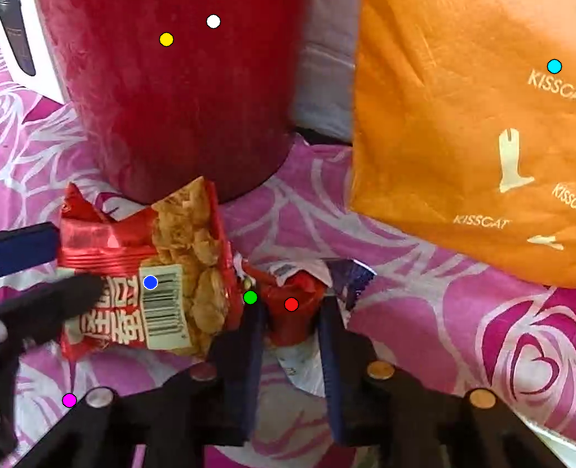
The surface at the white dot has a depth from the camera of 10.2 cm.
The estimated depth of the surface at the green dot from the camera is 11.8 cm.
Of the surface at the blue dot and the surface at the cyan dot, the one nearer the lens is the surface at the cyan dot.
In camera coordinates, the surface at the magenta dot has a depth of 12.3 cm.
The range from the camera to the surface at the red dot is 11.1 cm.
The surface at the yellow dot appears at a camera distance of 10.5 cm.
